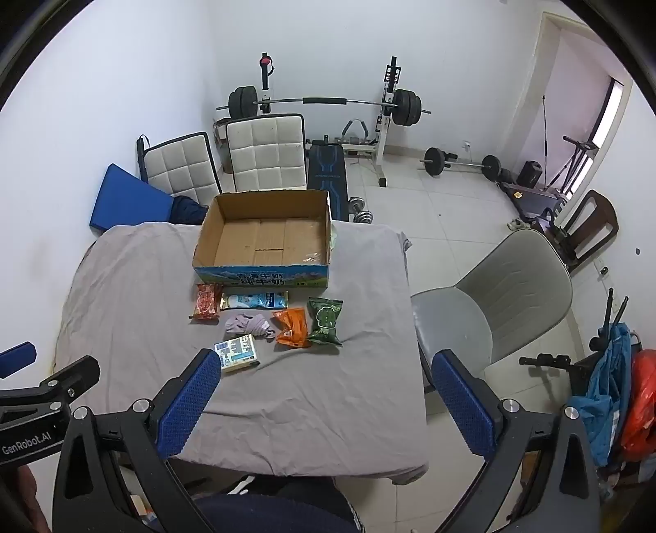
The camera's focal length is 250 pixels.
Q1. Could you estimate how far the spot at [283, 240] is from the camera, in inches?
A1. 27.0 inches

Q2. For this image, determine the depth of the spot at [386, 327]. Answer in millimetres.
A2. 566 millimetres

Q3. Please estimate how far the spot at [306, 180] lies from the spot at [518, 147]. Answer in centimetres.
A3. 241.9 centimetres

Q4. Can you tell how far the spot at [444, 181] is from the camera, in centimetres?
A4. 203.7 centimetres

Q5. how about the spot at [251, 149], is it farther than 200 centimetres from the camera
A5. nope

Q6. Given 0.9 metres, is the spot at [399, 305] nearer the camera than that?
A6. yep

